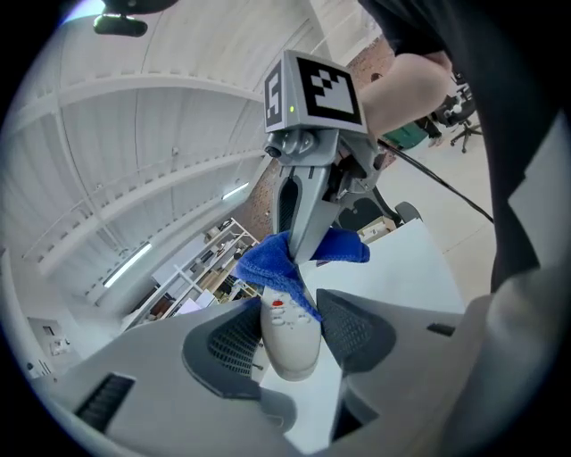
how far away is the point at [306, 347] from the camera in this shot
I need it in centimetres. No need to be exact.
6 cm
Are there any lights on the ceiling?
Yes, there are.
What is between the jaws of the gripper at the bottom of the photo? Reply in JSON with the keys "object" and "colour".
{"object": "shoe", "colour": "white"}
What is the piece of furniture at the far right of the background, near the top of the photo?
It is an office chair with a wheeled base.
